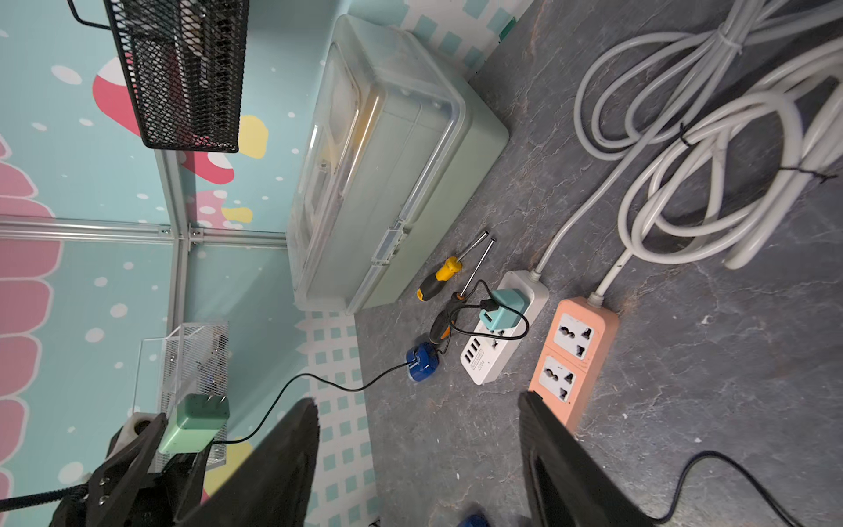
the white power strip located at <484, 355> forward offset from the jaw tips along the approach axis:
243 mm
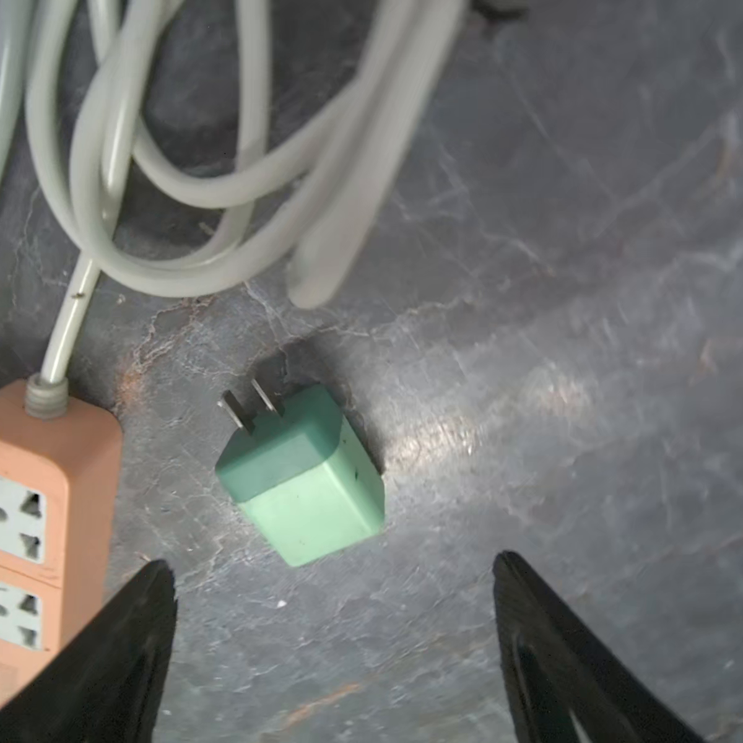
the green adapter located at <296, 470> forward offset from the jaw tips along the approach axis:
40 mm
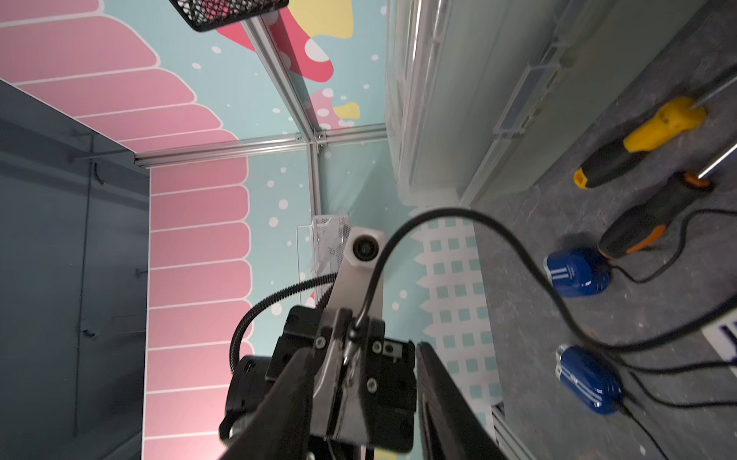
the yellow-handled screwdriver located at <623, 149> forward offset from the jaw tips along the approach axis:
184 mm
